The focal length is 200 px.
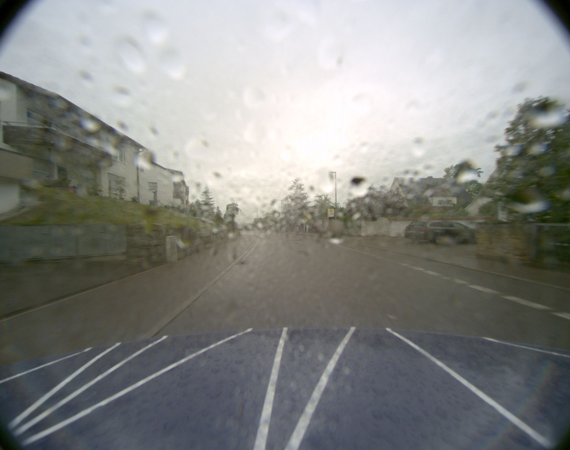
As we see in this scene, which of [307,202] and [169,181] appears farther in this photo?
[307,202]

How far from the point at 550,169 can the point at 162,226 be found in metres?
15.5

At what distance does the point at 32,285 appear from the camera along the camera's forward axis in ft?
15.5

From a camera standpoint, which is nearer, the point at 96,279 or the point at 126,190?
the point at 96,279

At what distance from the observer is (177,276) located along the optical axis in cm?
654

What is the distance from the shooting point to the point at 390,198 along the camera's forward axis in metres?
18.2

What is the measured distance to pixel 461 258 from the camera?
803cm

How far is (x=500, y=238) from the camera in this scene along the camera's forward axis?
6.87 meters

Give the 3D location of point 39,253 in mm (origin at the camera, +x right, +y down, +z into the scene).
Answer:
(-7435, 774, 6030)

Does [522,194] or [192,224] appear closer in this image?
[522,194]

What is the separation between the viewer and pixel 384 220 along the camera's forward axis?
1867cm

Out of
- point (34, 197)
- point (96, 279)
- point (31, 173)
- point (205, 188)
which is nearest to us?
point (96, 279)

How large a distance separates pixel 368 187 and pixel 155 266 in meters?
18.4

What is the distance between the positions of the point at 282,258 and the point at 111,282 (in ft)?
21.5

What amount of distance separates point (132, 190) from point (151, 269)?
1498 centimetres

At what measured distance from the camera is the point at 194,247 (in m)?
10.9

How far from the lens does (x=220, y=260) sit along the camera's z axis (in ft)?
31.4

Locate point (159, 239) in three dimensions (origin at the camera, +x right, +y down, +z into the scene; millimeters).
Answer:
(-5115, 506, 8090)

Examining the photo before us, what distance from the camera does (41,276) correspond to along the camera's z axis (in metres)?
5.39

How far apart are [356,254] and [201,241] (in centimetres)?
891

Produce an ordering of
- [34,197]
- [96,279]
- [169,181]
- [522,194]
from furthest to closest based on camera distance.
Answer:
[169,181] > [34,197] > [522,194] > [96,279]

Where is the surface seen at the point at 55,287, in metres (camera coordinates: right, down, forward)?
(-5.56, 1.45, 4.83)

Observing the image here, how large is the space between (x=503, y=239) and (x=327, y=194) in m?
27.6
